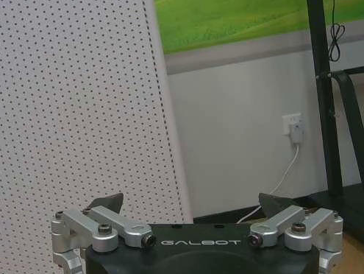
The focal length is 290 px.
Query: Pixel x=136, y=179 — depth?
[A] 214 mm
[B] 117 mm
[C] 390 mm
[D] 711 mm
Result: D
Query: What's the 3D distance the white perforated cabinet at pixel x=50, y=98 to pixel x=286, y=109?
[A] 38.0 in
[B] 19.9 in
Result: A
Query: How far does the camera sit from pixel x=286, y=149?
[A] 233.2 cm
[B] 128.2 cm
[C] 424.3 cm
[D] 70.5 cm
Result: B
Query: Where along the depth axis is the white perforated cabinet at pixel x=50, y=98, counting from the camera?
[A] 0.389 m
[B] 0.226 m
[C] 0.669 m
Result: C
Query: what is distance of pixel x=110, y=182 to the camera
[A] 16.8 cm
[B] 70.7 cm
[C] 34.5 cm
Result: B
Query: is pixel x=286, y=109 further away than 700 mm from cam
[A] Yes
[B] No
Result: A
